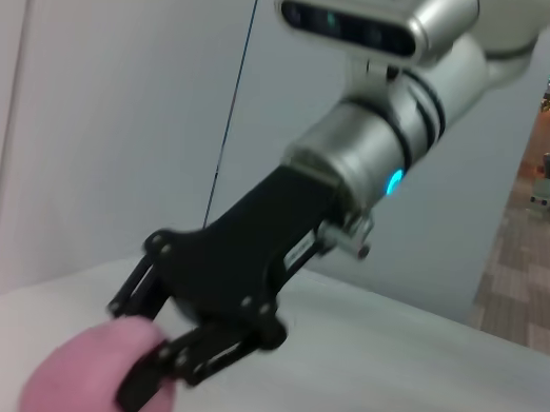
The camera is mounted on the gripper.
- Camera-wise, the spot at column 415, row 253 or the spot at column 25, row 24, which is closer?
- The spot at column 25, row 24
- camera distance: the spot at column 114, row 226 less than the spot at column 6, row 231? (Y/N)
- N
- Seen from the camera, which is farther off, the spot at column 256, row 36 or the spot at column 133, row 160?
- The spot at column 256, row 36
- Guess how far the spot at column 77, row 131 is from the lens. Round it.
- 61 centimetres
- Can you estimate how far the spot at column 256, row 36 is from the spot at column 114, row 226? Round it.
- 33 centimetres
